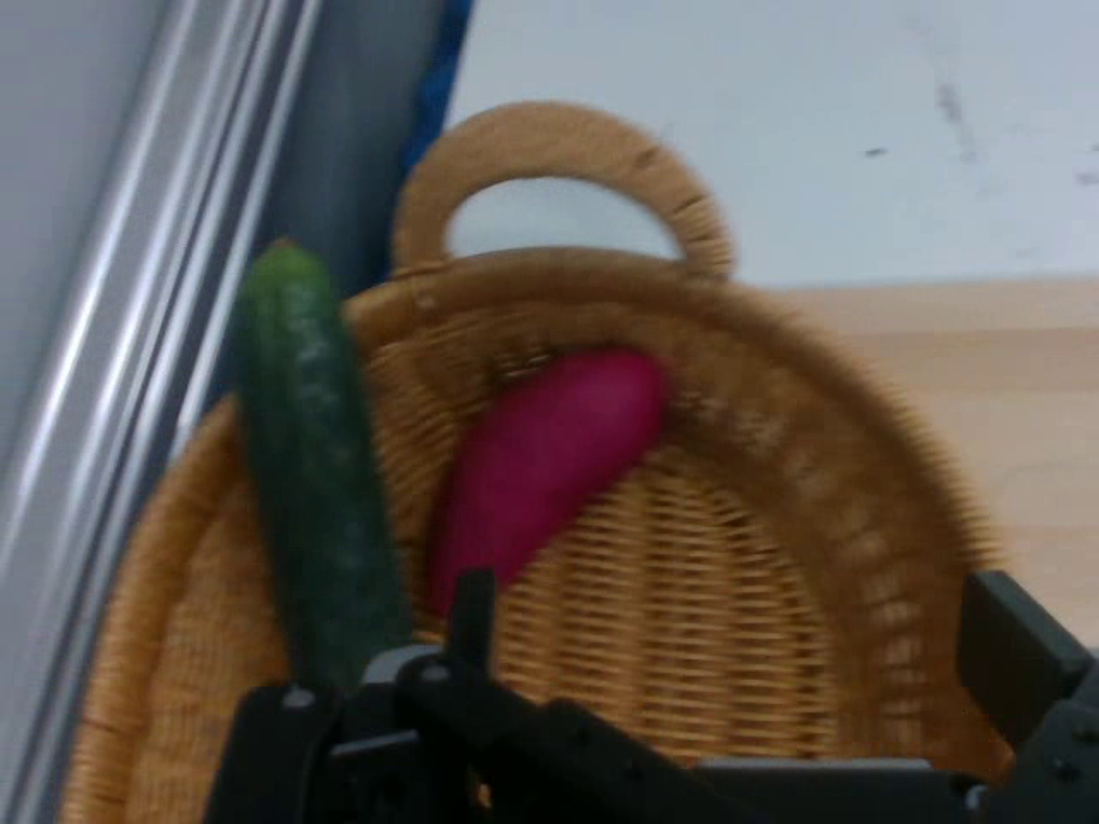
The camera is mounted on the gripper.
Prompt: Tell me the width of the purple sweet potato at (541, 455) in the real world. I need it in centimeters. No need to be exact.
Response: 5 centimeters

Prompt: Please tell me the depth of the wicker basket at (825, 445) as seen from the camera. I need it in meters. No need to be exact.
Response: 0.32 meters

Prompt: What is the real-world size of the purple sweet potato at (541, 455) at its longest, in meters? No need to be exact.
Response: 0.10 meters

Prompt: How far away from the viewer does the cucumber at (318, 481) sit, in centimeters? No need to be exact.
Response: 30 centimeters

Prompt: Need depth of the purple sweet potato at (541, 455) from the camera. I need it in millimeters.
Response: 333 millimeters

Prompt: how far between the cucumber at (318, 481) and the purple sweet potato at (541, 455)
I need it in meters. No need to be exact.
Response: 0.07 meters

